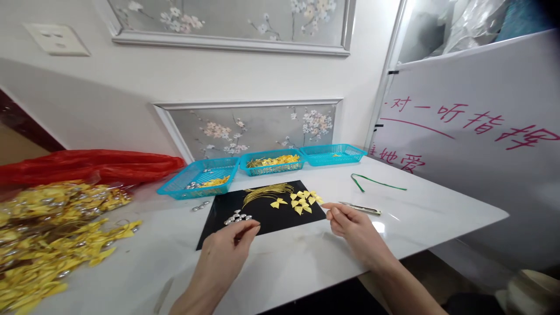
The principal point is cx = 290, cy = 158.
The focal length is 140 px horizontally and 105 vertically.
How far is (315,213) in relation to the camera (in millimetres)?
363

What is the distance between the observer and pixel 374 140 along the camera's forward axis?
2.723ft

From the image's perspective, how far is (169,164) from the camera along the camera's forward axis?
0.542 meters

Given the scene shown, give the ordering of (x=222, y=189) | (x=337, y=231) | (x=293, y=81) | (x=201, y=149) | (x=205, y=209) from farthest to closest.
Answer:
(x=201, y=149), (x=293, y=81), (x=222, y=189), (x=205, y=209), (x=337, y=231)

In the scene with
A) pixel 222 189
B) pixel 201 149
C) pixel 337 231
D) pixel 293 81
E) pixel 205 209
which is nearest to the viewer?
pixel 337 231

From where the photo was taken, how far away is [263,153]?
2.381 ft

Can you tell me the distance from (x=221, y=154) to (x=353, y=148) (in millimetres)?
657

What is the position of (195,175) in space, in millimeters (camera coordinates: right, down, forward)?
(-410, 99, 602)

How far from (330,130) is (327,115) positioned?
0.107m

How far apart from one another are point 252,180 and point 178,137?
15.47 inches

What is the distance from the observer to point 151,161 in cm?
51.1

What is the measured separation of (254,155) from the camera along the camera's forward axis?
0.708m

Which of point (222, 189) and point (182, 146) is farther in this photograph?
point (182, 146)

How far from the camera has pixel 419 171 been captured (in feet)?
2.187

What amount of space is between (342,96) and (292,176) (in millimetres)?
557

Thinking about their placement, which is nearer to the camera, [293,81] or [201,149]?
[293,81]

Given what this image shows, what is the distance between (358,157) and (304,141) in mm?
295

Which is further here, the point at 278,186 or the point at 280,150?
the point at 280,150

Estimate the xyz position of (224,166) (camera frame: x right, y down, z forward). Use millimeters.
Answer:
(-316, 55, 672)

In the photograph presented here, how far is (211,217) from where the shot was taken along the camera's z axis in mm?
367

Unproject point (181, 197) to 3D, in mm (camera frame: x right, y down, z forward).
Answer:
(-347, 168, 446)

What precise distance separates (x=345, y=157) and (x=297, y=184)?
1.190 ft

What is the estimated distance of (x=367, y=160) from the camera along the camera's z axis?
2.230 ft
